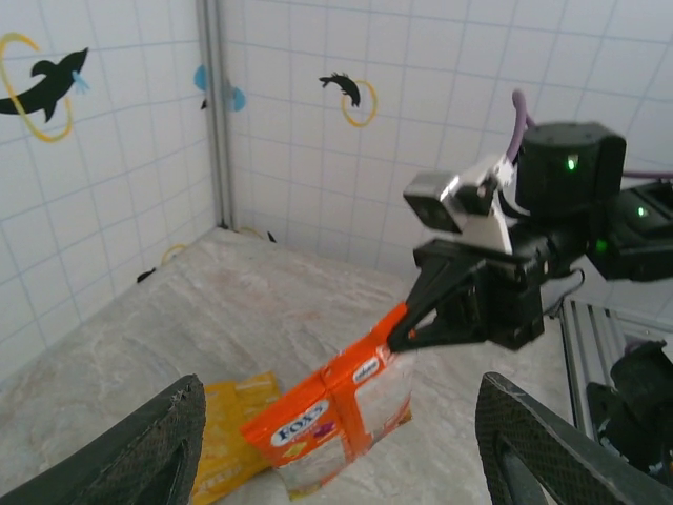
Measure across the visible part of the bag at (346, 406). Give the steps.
Actual span ≈ 12.4 cm
Opposite edges: (272, 464), (415, 354)
Span in the image = √((415 − 272)² + (464 − 354)²) = 180 px
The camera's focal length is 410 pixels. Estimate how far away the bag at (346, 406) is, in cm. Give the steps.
Depth = focal length × actual span / span in the image = 410 × 12.4 / 180 = 28.2 cm
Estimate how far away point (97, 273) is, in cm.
66.5
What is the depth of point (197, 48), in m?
0.749
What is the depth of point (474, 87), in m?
0.661
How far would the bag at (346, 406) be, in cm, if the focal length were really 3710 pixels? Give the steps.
Depth = focal length × actual span / span in the image = 3710 × 12.4 / 180 = 255.6 cm
